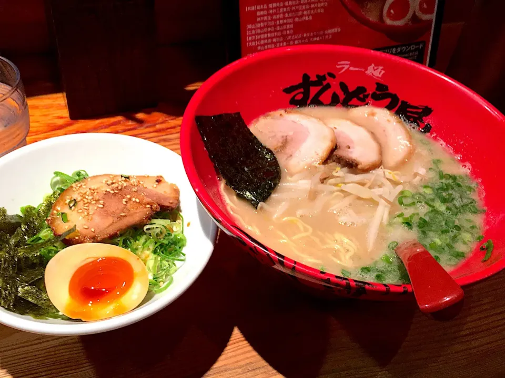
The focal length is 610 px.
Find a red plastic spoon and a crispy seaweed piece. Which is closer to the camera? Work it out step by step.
Red plastic spoon: at (428, 279), depth ≈ 29.2 cm
Crispy seaweed piece: at (240, 156), depth ≈ 39.5 cm
Depths: 29.2 < 39.5
Closer to the camera: red plastic spoon
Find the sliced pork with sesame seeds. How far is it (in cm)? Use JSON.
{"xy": [110, 205], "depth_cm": 37.7}
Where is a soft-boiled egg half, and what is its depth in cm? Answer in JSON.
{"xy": [96, 281], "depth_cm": 35.1}
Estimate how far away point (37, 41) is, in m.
0.52
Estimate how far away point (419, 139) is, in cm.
42.8
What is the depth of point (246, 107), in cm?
42.2
